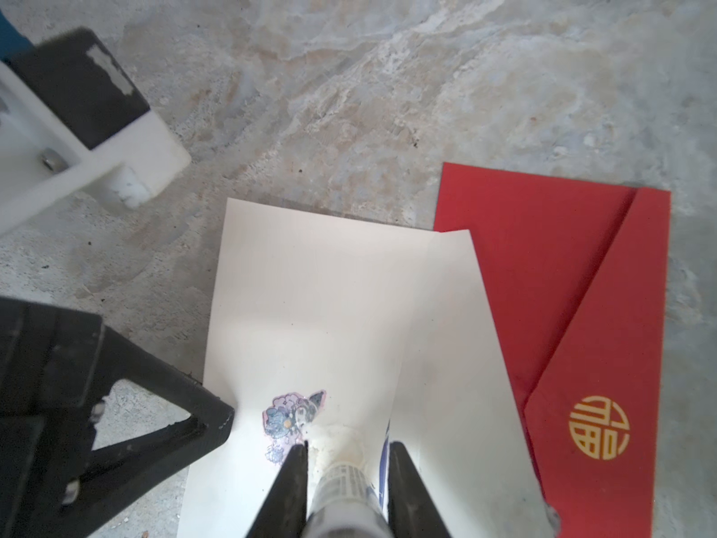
**If I'm looking through this camera, how far away is the surface at (15, 370)?**
55 mm

**Would you say the surface at (341, 27) is behind the surface at (361, 430), depth-wise, from the camera's view?**
yes

**So how far away from us is the surface at (132, 323) in this picture?**
156 mm

